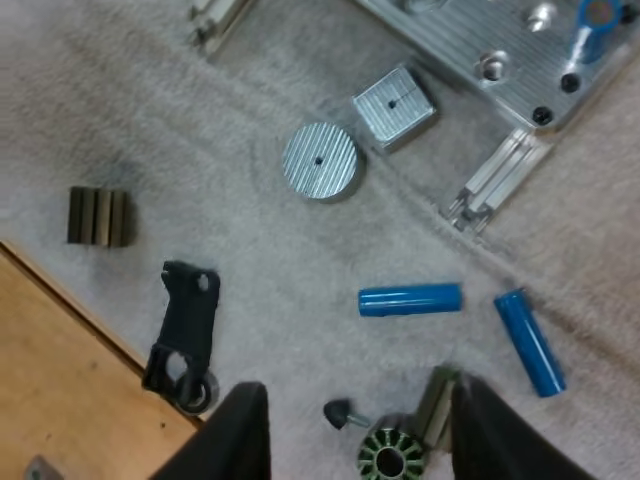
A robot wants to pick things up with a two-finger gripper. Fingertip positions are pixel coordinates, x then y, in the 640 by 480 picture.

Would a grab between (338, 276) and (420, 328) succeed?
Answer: No

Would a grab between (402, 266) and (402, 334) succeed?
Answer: Yes

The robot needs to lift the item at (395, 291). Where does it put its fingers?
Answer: [[408, 269], [412, 330]]

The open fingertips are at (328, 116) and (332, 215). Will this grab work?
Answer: Yes

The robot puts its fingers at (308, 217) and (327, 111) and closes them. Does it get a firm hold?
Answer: Yes

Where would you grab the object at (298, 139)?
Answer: [[323, 111], [332, 221]]

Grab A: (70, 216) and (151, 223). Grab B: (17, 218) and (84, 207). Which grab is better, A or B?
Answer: A

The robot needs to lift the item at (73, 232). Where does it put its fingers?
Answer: [[63, 218], [159, 219]]

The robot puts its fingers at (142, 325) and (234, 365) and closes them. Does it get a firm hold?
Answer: Yes

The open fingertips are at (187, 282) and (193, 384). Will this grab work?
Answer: No

